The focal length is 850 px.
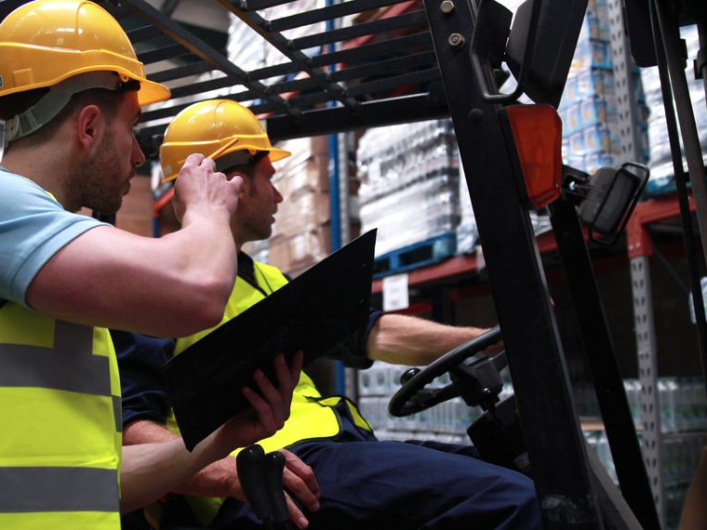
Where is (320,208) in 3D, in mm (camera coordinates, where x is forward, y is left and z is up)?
(5587, 219, 371)

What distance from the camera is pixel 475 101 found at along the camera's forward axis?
1298mm

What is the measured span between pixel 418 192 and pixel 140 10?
130 inches

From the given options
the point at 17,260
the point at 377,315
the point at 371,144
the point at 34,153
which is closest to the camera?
the point at 17,260

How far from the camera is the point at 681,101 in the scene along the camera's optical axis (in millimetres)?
1578

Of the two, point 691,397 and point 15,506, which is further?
point 691,397

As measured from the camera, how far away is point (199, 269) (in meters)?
1.30

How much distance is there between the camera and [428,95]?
2072 millimetres

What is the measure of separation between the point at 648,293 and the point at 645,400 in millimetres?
460

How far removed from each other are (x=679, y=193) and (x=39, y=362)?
124 centimetres

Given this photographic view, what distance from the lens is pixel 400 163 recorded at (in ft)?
16.4

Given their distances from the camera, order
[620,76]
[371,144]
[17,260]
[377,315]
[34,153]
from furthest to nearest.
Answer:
[371,144], [620,76], [377,315], [34,153], [17,260]

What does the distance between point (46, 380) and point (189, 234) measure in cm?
33

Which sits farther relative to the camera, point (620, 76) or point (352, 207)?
point (352, 207)

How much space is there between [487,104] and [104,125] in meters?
0.72

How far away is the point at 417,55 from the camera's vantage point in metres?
1.92

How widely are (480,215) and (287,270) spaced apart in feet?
15.1

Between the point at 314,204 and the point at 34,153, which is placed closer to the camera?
the point at 34,153

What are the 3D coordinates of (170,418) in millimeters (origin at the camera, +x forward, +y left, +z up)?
(2104, 458, -386)

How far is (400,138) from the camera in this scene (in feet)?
16.2

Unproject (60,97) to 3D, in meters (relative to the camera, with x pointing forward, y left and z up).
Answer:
(1.52, 0.53, 0.31)

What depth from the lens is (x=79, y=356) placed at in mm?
1394

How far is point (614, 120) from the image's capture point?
3.92 meters
